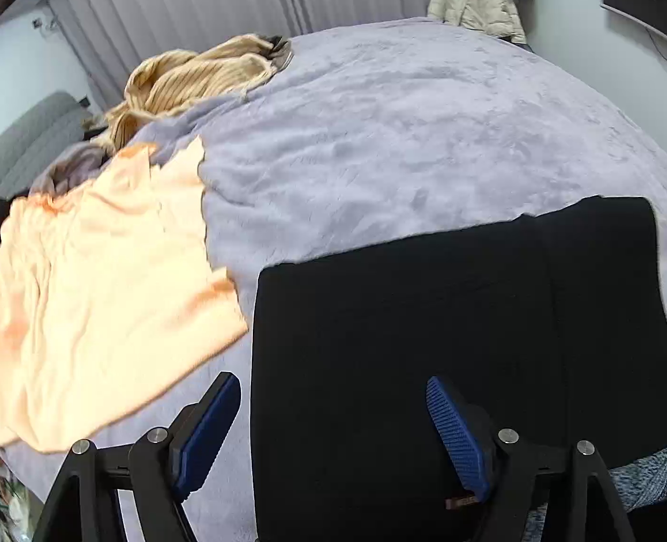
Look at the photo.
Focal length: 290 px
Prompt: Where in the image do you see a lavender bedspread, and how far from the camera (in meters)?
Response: x=401, y=131, 0.35 meters

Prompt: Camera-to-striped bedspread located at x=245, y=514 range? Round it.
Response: Not in frame.

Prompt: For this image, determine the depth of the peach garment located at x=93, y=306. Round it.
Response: 0.29 meters.

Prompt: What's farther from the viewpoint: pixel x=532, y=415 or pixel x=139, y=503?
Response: Pixel x=532, y=415.

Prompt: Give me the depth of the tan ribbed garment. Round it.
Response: 0.62 meters.

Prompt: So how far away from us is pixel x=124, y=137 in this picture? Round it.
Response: 0.53 meters.

